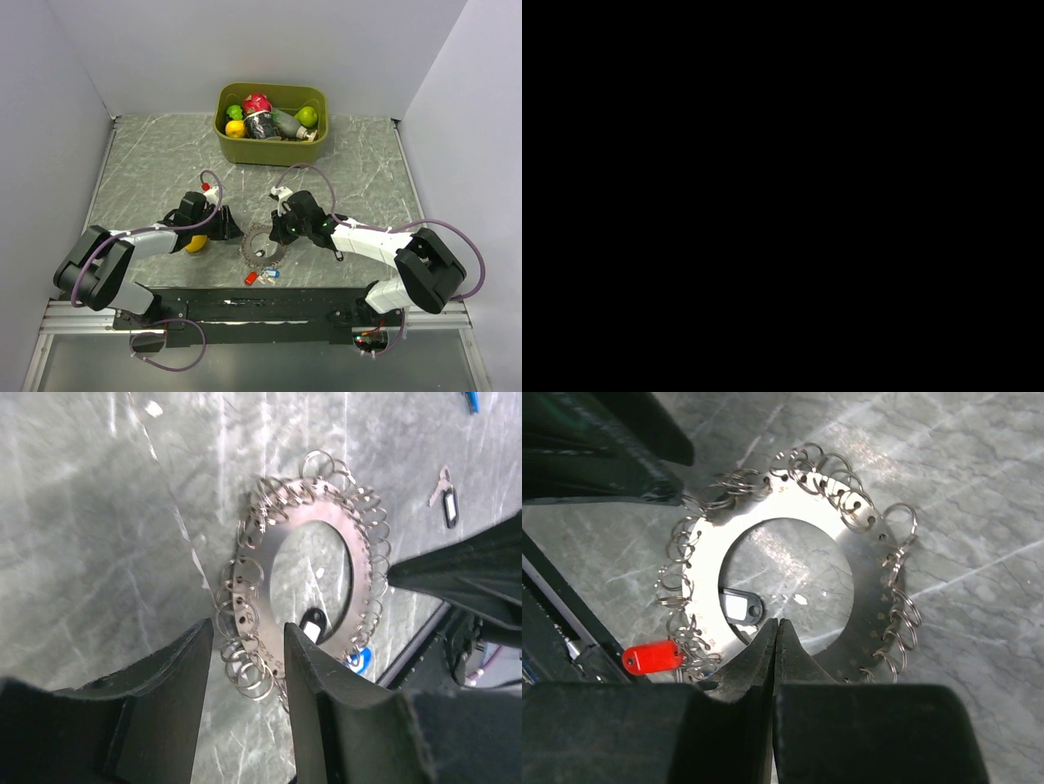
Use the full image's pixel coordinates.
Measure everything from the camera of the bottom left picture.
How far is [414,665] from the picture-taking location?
35.0 centimetres

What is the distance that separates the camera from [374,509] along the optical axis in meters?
0.260

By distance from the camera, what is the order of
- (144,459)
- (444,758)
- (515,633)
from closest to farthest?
(444,758), (144,459), (515,633)

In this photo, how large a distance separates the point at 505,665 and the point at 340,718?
2.415ft

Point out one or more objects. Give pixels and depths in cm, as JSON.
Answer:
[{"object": "flat grey plate", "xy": [314, 515], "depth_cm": 21.5}]

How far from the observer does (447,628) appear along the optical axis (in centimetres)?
39.3

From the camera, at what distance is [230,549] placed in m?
0.177

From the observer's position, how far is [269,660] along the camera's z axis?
0.675 ft

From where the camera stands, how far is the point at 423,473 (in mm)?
306

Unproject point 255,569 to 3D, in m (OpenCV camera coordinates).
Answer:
(-0.003, -0.013, 0.189)

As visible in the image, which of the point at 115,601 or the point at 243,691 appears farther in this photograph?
the point at 243,691

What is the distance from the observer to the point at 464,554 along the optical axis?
16.4 centimetres

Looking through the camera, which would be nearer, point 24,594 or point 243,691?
point 24,594

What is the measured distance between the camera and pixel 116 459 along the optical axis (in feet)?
0.441

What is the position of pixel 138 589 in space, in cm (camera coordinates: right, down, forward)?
(-5.6, 0.0, 14.8)

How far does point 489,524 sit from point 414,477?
0.788ft

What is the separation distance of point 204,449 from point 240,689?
13.6cm

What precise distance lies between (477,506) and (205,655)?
1.425 ft
